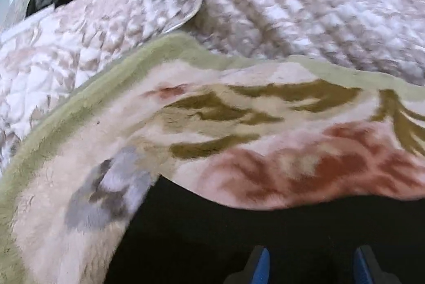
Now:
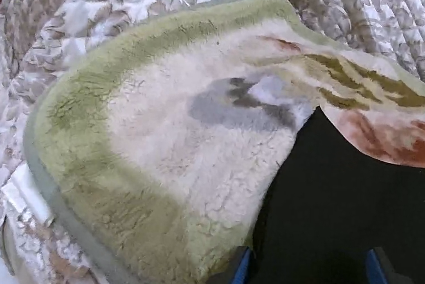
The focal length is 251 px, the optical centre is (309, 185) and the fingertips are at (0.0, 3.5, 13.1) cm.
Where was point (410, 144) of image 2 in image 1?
[312, 168]
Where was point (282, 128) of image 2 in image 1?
[111, 221]
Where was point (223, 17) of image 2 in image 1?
[98, 94]
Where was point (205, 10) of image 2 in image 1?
[77, 97]
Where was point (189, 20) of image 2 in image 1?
[61, 117]
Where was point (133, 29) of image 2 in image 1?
[20, 149]
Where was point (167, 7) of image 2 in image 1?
[45, 111]
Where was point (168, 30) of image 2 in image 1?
[44, 138]
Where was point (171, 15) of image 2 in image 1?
[47, 119]
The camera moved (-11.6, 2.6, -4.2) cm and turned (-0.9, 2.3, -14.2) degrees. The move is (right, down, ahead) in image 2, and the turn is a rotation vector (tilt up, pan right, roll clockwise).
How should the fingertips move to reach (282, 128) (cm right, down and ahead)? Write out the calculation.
In image 1: (111, 221)
Lens distortion: too large to triangulate
Depth ≈ 16.0 cm
Right of the camera = (x - centre x) * depth / focal length = (282 - 309) * 16.0 / 251 = -1.7 cm
Down from the camera = (y - centre y) * depth / focal length = (128 - 185) * 16.0 / 251 = -3.6 cm
Offset = (right, down, depth) - fingertips = (-1.7, -3.6, 16.0) - (0.0, 3.5, 13.1) = (-1.7, -7.1, 2.9) cm
Would the fingertips close on that exact spot? no
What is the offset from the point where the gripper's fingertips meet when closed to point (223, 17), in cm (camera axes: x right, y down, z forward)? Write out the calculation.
In image 1: (98, 94)
Lens distortion: too large to triangulate
Depth ≈ 22.6 cm
Right of the camera ≈ -9.7 cm
Down from the camera ≈ -19.1 cm
Offset = (right, down, depth) - fingertips = (-9.7, -19.1, 22.6) - (0.0, 3.5, 13.1) = (-9.7, -22.6, 9.5) cm
Would the fingertips close on that exact spot? no
